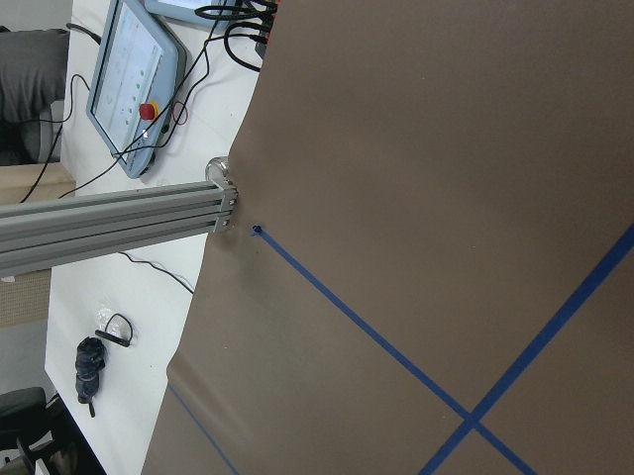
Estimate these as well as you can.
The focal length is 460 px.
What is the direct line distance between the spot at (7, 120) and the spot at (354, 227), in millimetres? 1148 millimetres.
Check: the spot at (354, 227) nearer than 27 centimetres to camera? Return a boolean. False
